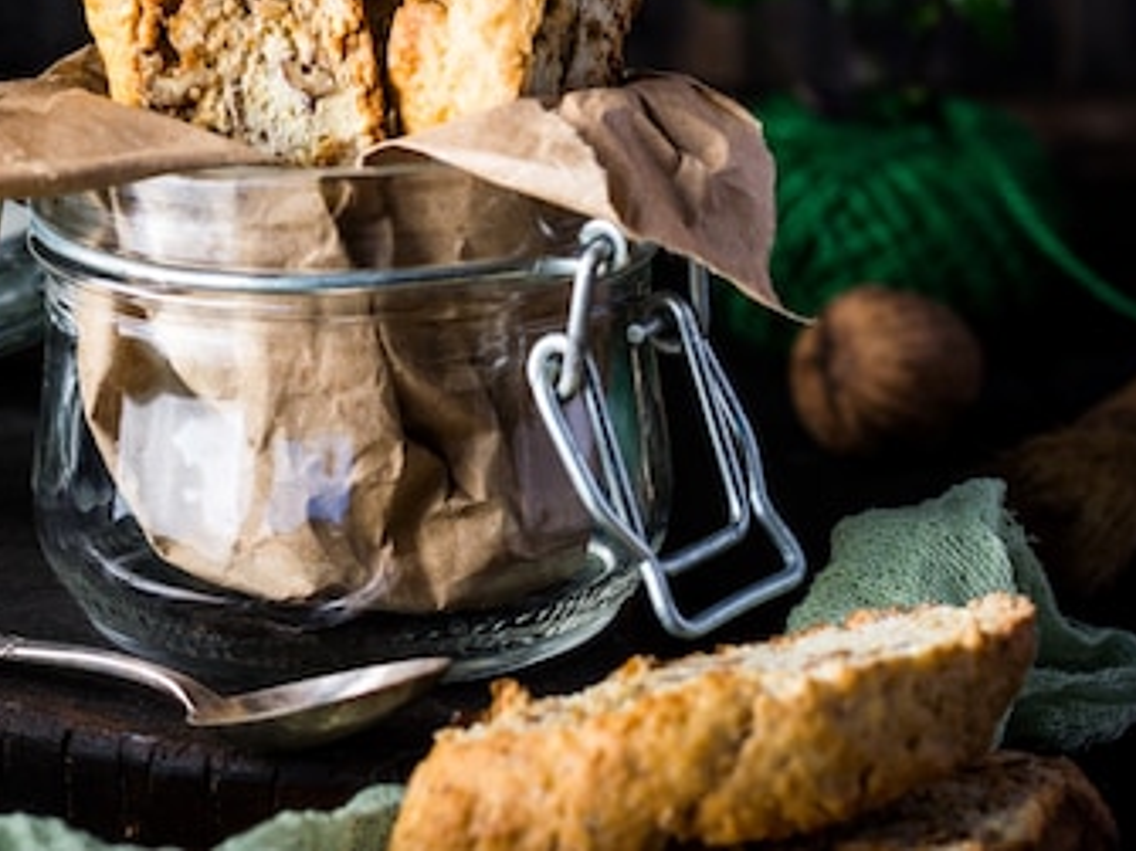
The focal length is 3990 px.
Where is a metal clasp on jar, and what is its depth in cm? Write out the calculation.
Pixel: (612, 462)
Endpoints: (581, 235), (737, 615)
Span in the image = sqrt((737 - 581)**2 + (615 - 235)**2) = 411 px
Actual span ~ 6.6 cm
Depth = focal length * actual span / span in the image = 3990 * 6.6 / 411 = 64.1 cm
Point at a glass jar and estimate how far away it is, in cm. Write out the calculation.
Pixel: (357, 422)
Endpoints: (45, 381), (757, 469)
Span in the image = sqrt((757 - 45)**2 + (469 - 381)**2) = 717 px
Actual span ~ 11.4 cm
Depth = focal length * actual span / span in the image = 3990 * 11.4 / 717 = 63.4 cm
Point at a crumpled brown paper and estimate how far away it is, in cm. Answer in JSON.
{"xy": [317, 388], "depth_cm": 62.7}
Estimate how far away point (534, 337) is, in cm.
64.0
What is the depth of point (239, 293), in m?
0.63
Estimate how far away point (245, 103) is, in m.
0.65
